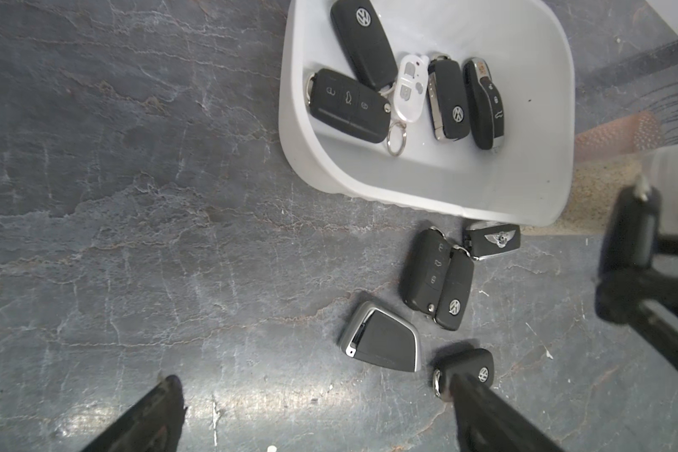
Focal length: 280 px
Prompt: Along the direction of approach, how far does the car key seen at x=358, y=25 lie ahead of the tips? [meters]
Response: 0.179m or so.

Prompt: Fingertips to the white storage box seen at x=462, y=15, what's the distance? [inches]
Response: Roughly 10.8in.

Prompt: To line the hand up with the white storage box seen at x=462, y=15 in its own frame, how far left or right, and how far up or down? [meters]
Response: Move 0.117m to the right and 0.127m up.

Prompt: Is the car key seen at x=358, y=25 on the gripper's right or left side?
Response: Right for the car key seen at x=358, y=25.

